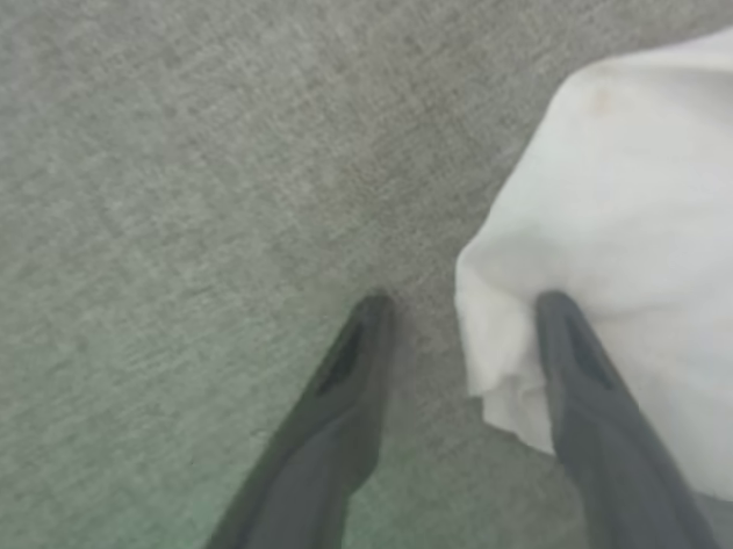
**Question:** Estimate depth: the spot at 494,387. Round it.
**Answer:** Roughly 9 cm.

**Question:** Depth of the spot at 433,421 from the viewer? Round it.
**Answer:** Roughly 9 cm.

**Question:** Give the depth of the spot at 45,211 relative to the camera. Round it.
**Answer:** Roughly 10 cm.

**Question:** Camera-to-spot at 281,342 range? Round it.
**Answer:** Roughly 10 cm.

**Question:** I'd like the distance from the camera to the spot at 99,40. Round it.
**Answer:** Roughly 10 cm.

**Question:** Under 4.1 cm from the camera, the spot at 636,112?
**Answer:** No.

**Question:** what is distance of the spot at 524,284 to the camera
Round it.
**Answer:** Roughly 9 cm.

